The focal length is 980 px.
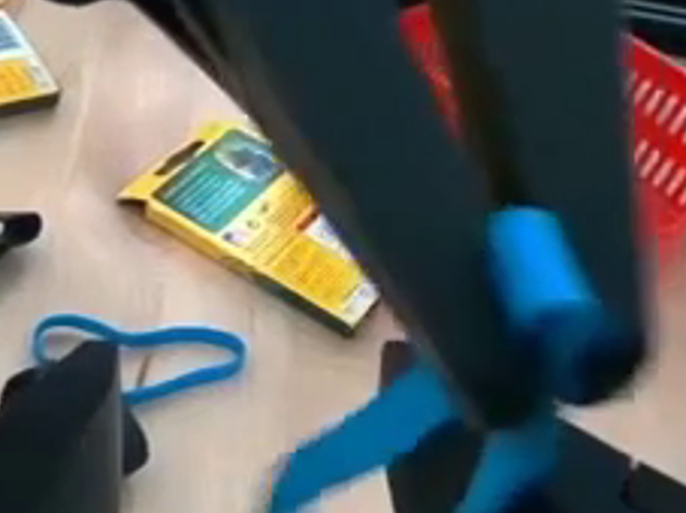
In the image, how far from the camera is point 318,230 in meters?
0.40

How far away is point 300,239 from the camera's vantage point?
39.0 centimetres

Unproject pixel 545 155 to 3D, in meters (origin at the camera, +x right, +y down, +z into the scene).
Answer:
(0.015, -0.008, 0.076)

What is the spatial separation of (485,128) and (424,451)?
34 mm

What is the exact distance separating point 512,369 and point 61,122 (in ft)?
1.23

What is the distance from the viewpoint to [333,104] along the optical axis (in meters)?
0.07

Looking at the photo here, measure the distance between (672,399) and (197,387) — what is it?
0.18 meters

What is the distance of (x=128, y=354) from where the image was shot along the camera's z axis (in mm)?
340

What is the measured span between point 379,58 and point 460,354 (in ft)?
0.08

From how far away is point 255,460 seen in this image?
1.066 ft

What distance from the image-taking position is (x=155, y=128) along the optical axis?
0.43 m

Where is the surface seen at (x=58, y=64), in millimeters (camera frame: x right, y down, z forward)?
(-135, -91, 448)

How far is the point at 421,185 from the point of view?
0.245 ft

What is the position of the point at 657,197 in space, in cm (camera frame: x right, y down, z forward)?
(13.8, -2.7, 47.0)

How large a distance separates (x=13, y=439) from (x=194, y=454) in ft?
0.82

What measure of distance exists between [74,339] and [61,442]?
273 mm

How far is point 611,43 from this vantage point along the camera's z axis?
75 mm

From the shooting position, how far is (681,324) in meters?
0.43
